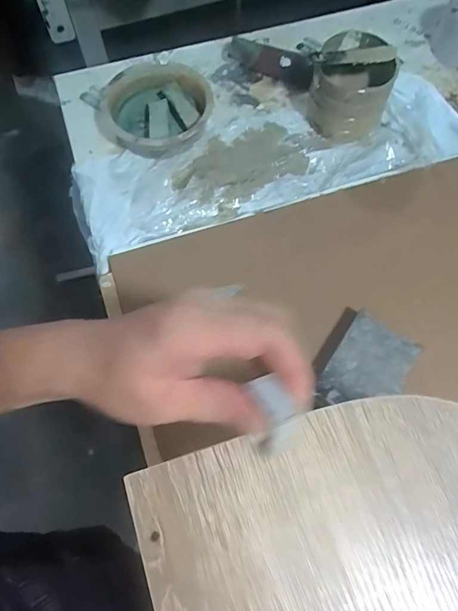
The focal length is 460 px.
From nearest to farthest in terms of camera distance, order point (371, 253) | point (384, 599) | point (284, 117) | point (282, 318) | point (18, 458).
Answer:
point (384, 599), point (282, 318), point (371, 253), point (284, 117), point (18, 458)

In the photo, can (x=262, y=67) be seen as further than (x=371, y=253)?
Yes

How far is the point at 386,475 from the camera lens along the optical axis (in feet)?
0.79

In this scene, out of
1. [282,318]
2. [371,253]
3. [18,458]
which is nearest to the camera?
[282,318]

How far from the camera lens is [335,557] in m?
0.23

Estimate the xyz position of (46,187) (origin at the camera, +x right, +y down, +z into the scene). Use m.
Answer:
(-0.646, -0.417, 1.623)

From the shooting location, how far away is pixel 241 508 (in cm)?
23.6

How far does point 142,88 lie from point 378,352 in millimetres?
425

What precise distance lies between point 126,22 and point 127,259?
1.12 metres

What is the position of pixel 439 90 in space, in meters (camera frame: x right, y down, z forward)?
(0.276, -0.282, 0.600)

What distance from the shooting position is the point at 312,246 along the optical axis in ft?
1.57

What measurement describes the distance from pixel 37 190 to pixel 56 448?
89.8 centimetres

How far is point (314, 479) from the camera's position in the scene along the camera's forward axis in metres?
0.24

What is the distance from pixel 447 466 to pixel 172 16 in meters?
1.47

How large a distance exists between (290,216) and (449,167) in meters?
0.20

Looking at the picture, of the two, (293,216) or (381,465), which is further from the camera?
(293,216)

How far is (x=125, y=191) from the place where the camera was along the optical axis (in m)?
0.53

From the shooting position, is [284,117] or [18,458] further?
[18,458]

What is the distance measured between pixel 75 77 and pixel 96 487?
3.460 feet

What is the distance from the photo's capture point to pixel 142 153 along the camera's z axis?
0.54 m

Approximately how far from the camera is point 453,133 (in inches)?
22.04

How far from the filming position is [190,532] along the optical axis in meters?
0.23

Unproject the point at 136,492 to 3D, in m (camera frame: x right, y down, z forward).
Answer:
(-0.048, 0.097, 0.238)
